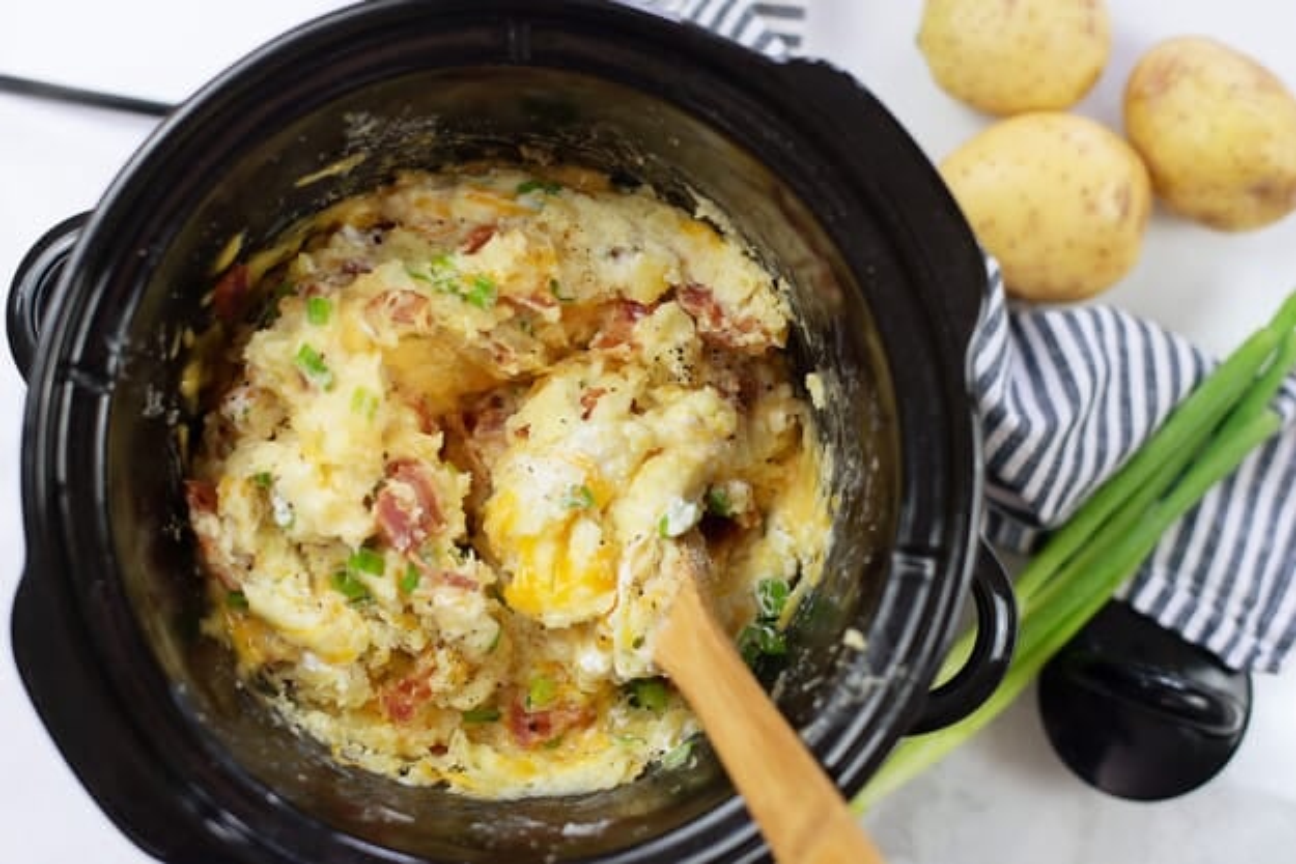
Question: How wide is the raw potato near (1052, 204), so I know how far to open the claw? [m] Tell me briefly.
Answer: Maybe 0.069 m.

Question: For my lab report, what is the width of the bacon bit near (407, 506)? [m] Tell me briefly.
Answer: 0.022 m wide.

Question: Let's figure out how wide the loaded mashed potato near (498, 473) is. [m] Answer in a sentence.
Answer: It measures about 0.218 m.

